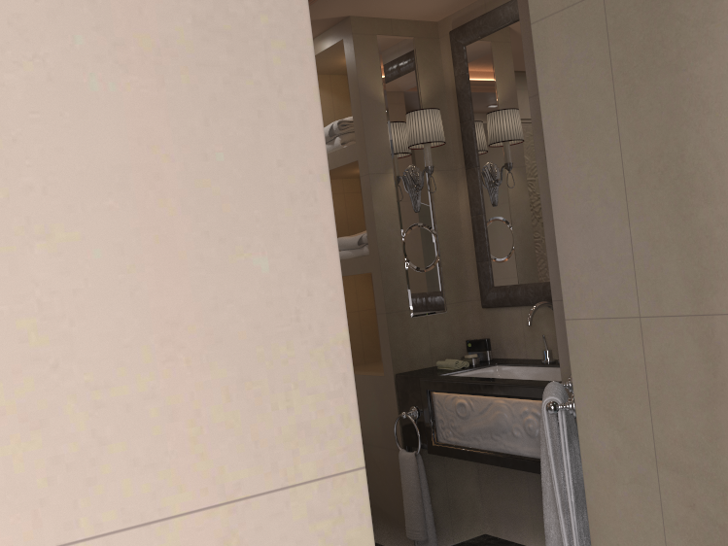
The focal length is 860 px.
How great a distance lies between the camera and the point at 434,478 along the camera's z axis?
402 centimetres

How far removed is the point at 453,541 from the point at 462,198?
1.64 metres

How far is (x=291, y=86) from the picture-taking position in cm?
62

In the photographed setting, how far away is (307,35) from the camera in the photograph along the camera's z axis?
2.08 ft

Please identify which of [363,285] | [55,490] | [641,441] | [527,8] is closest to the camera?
[55,490]

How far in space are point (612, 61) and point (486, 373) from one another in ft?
7.65

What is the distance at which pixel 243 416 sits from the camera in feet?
1.92

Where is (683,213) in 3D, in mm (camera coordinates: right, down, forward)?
(581, -108, 1565)

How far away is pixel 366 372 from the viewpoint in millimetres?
4252

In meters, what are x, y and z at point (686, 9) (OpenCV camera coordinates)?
(0.57, -0.46, 1.52)

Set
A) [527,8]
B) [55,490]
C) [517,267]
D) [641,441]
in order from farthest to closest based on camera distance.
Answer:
[517,267] → [527,8] → [641,441] → [55,490]

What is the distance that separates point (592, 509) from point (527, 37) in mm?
1485

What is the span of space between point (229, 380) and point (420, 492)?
327 centimetres

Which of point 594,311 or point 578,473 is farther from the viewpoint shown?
point 578,473

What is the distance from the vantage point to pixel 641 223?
5.40ft

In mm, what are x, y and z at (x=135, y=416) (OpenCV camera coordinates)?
(-146, 91, 548)

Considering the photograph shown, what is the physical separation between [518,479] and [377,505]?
720 millimetres

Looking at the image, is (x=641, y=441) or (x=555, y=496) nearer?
(x=641, y=441)

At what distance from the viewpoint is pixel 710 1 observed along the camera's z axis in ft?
4.86

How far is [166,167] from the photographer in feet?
1.87

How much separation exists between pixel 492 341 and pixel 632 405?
7.82ft

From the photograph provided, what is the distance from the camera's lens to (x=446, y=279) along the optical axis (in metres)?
4.13

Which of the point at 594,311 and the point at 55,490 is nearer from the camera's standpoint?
the point at 55,490
